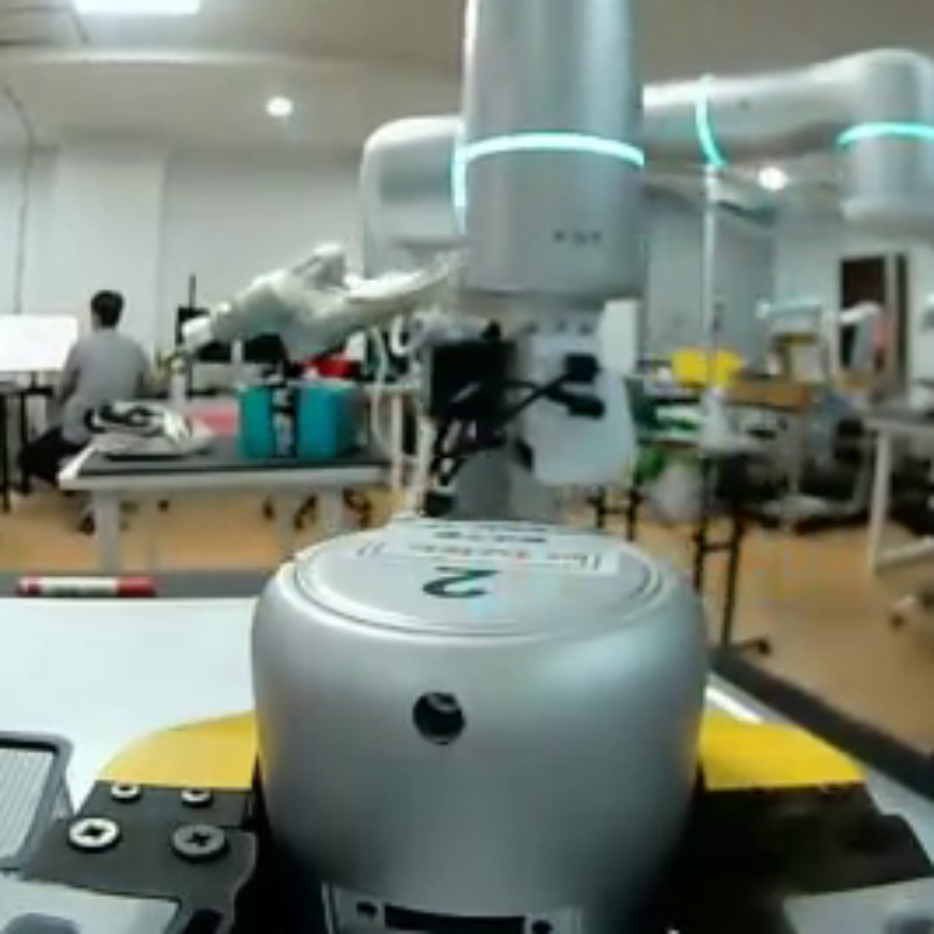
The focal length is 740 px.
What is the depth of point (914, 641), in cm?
230.6
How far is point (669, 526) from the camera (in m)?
3.968
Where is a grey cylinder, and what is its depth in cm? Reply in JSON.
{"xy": [550, 75], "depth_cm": 34.4}
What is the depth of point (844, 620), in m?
2.589
